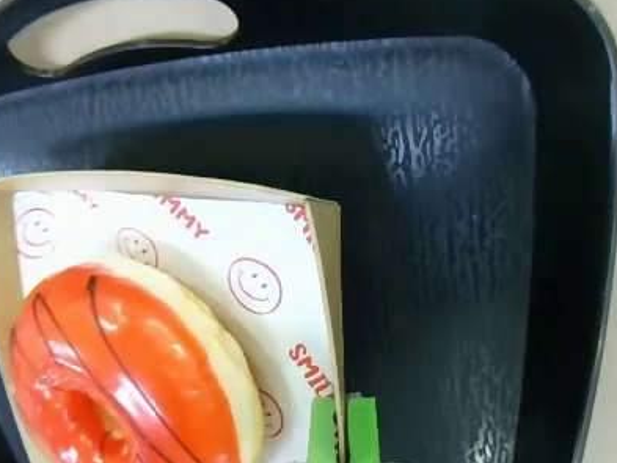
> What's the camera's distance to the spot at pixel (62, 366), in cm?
14.6 centimeters
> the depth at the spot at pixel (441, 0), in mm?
138 millimeters
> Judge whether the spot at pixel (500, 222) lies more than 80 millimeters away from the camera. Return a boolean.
true
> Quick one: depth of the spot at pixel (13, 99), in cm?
19.3 centimeters
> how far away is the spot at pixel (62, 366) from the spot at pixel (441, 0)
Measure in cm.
14.2 centimeters
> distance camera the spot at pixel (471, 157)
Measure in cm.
15.9 centimeters
